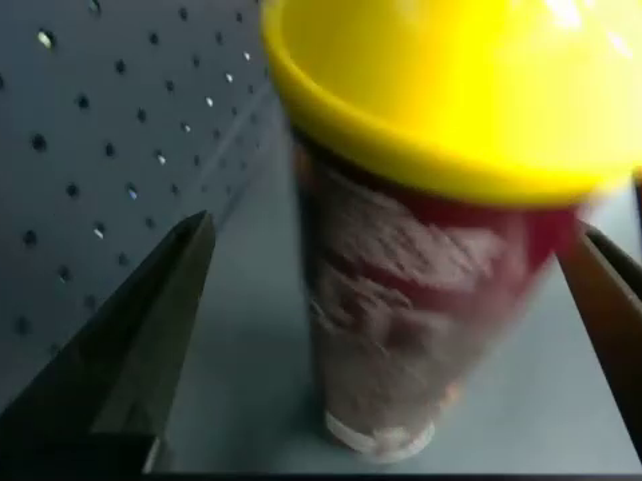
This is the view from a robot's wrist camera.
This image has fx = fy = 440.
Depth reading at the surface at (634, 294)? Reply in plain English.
Approximately 8.6 cm.

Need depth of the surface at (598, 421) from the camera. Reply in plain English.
Its depth is about 21.4 cm.

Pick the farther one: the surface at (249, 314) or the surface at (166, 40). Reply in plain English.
The more distant is the surface at (249, 314).

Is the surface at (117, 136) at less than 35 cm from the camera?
yes

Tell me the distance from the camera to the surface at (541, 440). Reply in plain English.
Approximately 21.1 cm.

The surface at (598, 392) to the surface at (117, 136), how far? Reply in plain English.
My estimate is 27.0 cm.

